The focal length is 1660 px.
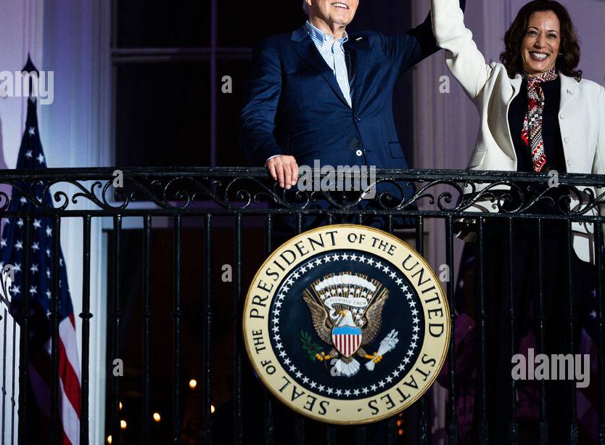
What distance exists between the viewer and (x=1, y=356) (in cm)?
966

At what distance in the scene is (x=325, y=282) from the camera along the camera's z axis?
259 inches

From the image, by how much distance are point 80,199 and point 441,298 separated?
4.01m

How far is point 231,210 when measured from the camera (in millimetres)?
6757

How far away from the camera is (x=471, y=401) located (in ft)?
31.2

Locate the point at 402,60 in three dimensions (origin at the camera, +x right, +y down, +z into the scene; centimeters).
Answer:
(44, -71, 723)

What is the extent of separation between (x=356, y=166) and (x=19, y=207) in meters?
3.26

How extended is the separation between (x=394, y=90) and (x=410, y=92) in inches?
4.3

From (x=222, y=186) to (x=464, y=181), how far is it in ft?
11.3

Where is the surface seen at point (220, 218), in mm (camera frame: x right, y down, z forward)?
(-521, -23, 10513)

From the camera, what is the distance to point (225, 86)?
35.2 feet

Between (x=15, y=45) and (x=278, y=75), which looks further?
(x=15, y=45)

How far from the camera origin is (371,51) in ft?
23.5

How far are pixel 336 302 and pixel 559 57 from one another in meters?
1.61

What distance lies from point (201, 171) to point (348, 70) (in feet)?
2.68

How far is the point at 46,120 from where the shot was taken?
10.5 meters

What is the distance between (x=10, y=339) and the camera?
9438mm

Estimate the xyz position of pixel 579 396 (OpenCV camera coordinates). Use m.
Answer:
(1.66, 1.04, 9.90)

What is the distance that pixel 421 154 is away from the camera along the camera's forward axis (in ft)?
34.6
